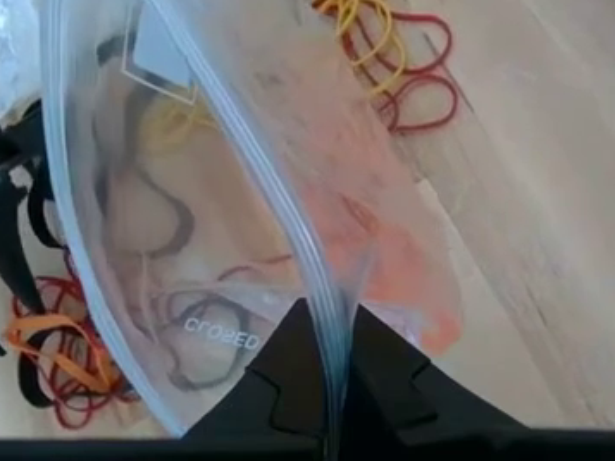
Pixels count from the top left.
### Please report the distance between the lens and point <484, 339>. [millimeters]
about 275 millimeters

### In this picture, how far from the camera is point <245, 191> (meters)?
about 0.325 meters

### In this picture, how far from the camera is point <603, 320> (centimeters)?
about 26.3 centimeters

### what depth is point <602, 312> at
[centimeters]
about 26.4 centimeters

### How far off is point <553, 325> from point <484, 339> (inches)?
about 1.2 inches

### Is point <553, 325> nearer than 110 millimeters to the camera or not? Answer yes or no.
no

